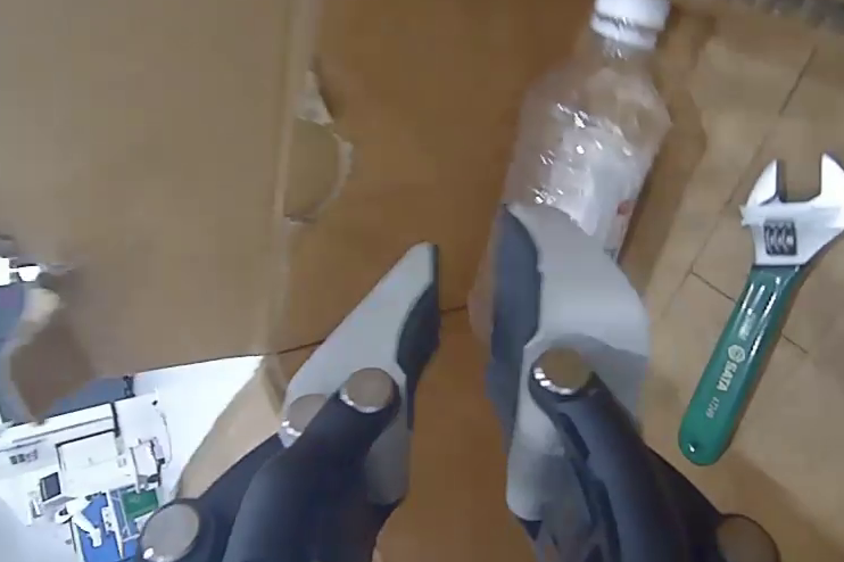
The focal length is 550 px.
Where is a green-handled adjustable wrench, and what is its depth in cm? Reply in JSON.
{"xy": [791, 232], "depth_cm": 21.4}
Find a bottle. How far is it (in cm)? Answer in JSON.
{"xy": [594, 120], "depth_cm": 24.0}
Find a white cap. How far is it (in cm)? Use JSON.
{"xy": [629, 15], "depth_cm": 22.1}
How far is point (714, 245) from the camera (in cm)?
24.8
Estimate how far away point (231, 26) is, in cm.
20.1
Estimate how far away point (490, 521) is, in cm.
25.6
